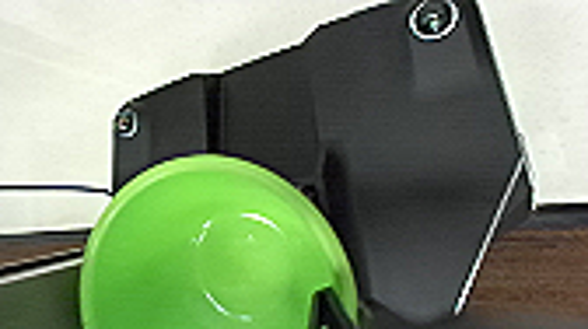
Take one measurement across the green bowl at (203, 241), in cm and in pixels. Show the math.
Physical size ≈ 12.5 cm
Endpoints: (89, 241), (337, 241)
Apparent size = 337 − 89 = 248 px
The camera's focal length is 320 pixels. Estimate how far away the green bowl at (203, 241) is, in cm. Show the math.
Depth = focal length × physical size / apparent size = 320 × 12.5 / 248 = 16.1 cm
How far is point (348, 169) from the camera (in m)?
0.406
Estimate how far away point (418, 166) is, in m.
0.379
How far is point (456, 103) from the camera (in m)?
0.377
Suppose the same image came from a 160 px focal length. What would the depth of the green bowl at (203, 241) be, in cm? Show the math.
Depth = focal length × physical size / apparent size = 160 × 12.5 / 248 = 8.1 cm
